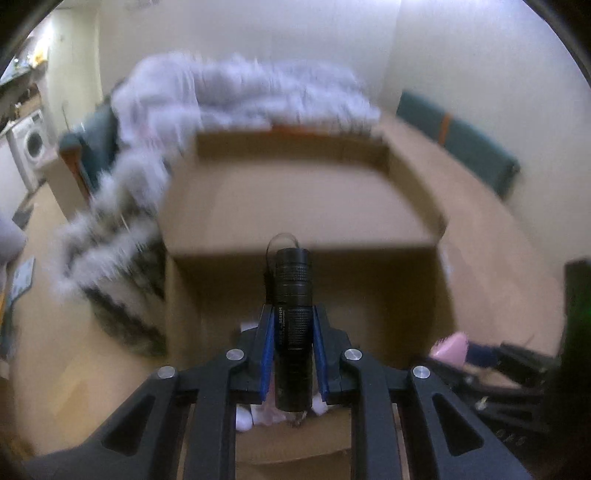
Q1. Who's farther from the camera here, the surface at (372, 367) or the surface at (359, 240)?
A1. The surface at (359, 240).

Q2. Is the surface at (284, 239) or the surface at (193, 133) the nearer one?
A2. The surface at (284, 239).

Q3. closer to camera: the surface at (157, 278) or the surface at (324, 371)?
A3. The surface at (324, 371).

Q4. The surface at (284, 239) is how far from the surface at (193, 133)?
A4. Roughly 19.0 cm.

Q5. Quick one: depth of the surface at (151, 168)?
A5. Roughly 21.0 cm.

